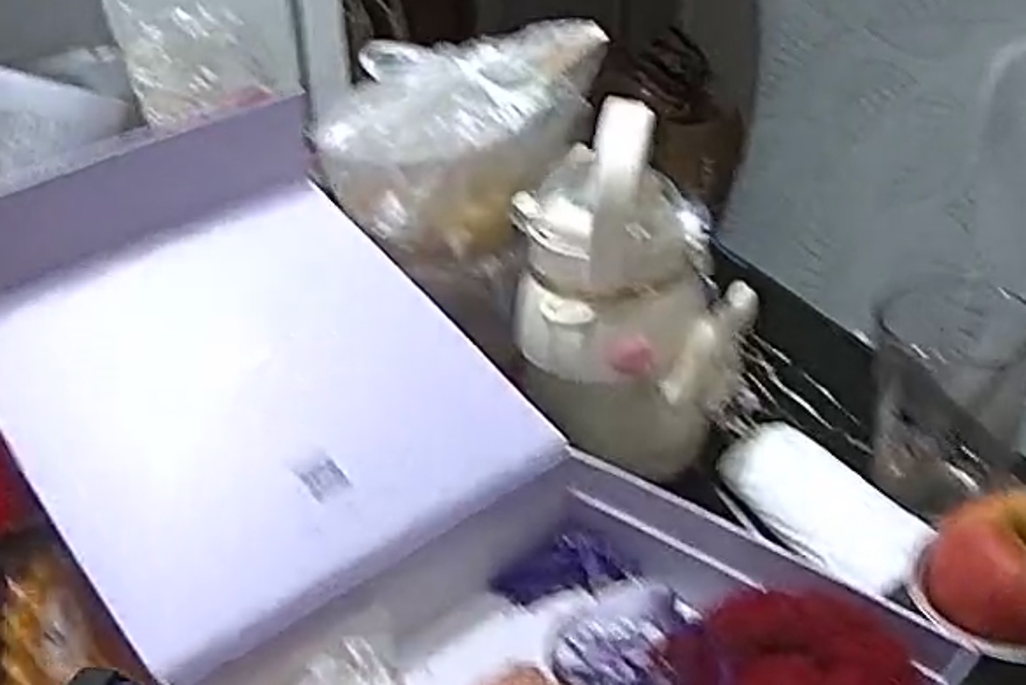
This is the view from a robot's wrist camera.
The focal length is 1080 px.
gripper aperture needed for the white character kettle near (629, 347), in cm? Answer in JSON.
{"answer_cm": 10.7}
Length of the white character kettle near (629, 347), in cm? Answer in JSON.
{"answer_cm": 16.1}
Tell me the distance from the viewpoint to the lilac box. (in cm) Answer in JSON.
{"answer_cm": 47.3}
